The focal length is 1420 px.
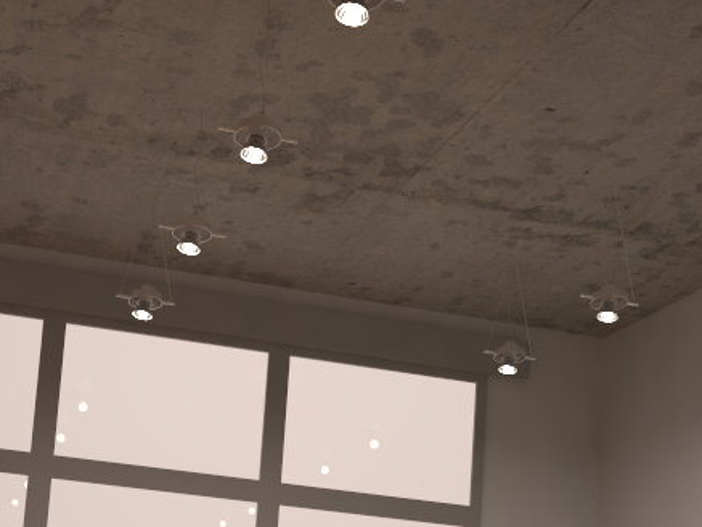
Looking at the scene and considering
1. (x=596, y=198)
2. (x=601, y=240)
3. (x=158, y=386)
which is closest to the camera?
(x=596, y=198)

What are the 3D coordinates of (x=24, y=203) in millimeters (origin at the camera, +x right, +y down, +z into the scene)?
(-1303, -241, 5744)

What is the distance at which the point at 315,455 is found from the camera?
251 inches

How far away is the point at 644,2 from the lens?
4.10 metres

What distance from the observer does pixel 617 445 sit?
6.70 m

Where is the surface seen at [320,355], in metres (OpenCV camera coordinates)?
(-0.14, 0.42, 6.52)

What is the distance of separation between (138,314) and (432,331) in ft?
5.63

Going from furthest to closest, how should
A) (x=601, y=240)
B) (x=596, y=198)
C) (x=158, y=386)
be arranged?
(x=158, y=386)
(x=601, y=240)
(x=596, y=198)

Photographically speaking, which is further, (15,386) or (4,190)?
(15,386)

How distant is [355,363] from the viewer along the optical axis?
6.56m

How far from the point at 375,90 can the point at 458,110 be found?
11.5 inches

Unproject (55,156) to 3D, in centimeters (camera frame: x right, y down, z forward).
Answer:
(-108, -39, 529)

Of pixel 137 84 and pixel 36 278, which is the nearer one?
pixel 137 84

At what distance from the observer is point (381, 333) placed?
6.61m

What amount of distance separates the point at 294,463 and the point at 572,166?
1.98 metres

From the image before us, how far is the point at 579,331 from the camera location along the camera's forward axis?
6.96 m

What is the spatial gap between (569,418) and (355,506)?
1.19 m

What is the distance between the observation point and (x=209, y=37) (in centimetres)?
440

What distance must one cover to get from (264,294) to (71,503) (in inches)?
51.9

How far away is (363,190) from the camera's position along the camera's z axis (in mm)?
5442

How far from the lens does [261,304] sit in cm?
646

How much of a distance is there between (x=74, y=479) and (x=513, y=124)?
245 centimetres

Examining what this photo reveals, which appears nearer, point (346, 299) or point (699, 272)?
point (699, 272)
